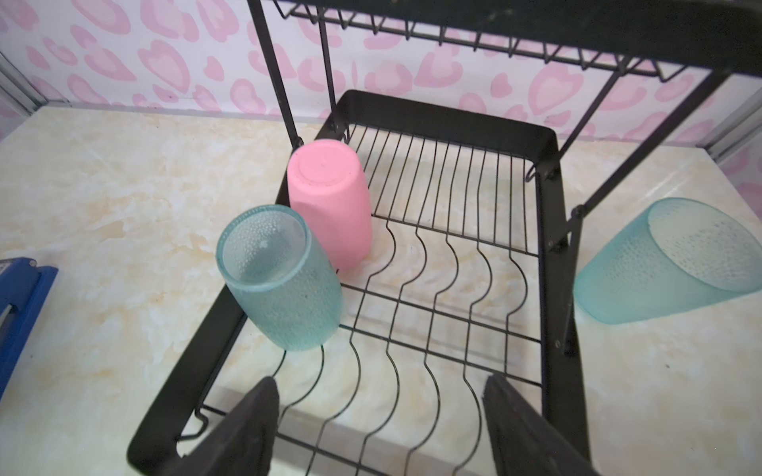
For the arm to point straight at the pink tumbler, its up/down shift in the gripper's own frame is 0.9 inches up.
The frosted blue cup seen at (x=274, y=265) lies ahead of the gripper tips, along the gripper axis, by 3.0 inches.
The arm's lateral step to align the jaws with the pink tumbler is 1.4 inches to the left.
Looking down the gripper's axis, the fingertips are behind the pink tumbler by 5.3 inches.
